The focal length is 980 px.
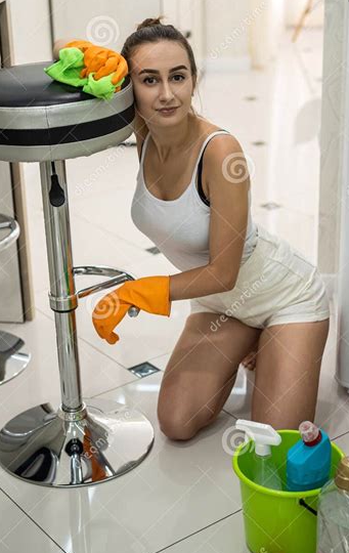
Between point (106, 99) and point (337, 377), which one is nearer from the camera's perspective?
point (106, 99)

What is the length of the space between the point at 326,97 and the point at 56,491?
1.30 m

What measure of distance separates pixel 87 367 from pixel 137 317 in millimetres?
313

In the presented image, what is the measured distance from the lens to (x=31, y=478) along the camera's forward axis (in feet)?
7.41

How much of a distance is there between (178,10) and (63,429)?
3.31 m

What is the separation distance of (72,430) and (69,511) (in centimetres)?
24

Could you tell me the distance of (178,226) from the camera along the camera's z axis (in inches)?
88.4

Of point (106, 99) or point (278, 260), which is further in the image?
point (278, 260)

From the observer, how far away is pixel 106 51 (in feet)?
6.34

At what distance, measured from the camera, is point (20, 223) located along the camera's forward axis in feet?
9.52

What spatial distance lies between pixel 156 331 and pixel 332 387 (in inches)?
23.8

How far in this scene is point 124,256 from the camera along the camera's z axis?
344cm

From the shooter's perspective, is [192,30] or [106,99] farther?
[192,30]

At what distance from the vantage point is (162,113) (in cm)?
209

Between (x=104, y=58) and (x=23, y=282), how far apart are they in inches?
47.1

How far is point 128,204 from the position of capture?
3979 mm

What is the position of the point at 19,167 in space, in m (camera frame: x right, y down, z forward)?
(-0.44, -0.31, 2.81)

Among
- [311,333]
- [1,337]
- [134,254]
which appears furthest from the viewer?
[134,254]

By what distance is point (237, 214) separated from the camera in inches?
84.3

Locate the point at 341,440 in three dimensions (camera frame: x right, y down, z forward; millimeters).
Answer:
(396, 389, 2344)

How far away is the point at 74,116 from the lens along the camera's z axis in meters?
1.88

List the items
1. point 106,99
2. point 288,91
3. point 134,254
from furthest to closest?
point 288,91
point 134,254
point 106,99

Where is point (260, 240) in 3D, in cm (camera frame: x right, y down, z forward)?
(21, -9, 240)
